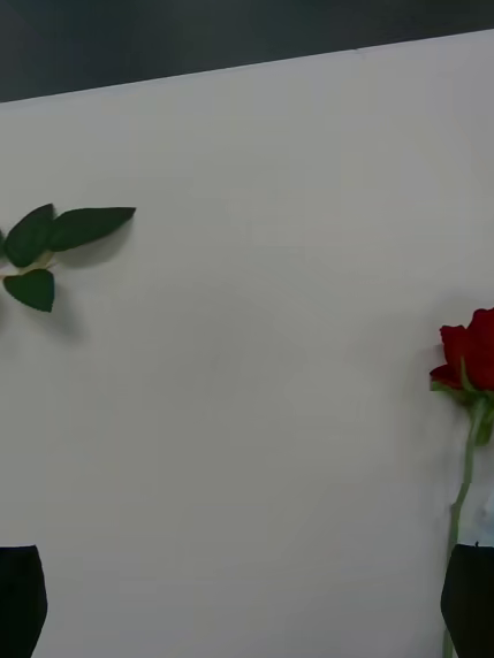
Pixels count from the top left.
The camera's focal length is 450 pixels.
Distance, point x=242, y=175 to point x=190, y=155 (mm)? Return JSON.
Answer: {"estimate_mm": 49}
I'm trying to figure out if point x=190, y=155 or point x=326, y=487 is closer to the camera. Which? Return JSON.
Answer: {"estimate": "point x=326, y=487"}
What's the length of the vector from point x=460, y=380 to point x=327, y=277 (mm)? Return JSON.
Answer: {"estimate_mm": 128}
